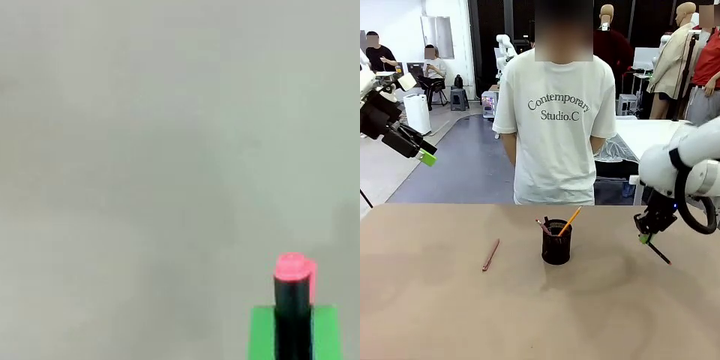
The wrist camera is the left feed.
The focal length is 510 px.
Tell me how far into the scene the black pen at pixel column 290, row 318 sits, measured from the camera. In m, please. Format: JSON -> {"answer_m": 0.130}
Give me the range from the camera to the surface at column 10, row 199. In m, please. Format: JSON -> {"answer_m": 0.258}
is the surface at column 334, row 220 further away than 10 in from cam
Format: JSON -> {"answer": false}
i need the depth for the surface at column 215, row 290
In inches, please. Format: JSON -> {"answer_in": 8.9}
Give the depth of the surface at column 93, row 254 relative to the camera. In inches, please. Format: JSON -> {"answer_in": 9.7}
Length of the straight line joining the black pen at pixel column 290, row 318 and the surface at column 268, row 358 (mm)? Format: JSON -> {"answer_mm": 15}
